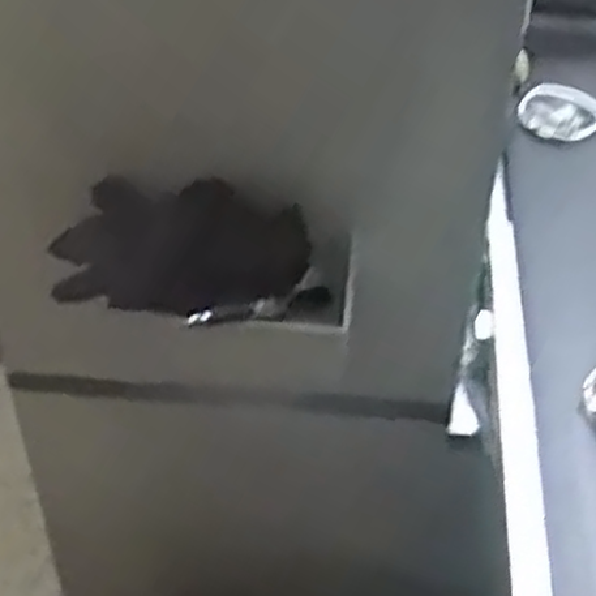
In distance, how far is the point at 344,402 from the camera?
2.796 feet

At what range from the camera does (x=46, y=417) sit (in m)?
0.882

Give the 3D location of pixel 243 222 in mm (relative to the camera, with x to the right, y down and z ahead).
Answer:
(-36, -50, 696)

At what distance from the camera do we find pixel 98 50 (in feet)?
2.119

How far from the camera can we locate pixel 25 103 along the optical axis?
70.2 centimetres

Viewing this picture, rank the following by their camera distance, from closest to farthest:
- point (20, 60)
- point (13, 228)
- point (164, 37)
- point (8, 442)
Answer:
point (164, 37) → point (20, 60) → point (13, 228) → point (8, 442)

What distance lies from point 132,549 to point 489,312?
390 mm

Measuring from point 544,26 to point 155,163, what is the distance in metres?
0.657

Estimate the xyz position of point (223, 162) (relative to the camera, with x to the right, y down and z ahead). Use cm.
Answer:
(-4.8, -8.8, 68.3)

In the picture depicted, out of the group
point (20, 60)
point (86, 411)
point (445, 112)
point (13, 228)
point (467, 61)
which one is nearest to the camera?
point (20, 60)

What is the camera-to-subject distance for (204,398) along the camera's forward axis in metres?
0.857

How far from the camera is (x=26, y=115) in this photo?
0.708 m

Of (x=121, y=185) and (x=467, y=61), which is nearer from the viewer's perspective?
(x=121, y=185)

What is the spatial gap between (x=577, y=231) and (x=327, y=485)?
44.4 centimetres

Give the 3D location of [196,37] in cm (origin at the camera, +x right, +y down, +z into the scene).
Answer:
(-5.7, -14.8, 59.8)

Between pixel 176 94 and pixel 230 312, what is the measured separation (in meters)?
0.139

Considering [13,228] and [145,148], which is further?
[13,228]

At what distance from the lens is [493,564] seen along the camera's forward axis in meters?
0.850

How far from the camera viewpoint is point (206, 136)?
66.9cm

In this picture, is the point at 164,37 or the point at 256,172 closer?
the point at 164,37

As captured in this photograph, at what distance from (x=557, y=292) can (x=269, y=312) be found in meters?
0.612

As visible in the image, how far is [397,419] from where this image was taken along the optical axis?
85.7cm

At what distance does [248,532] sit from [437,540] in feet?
0.554
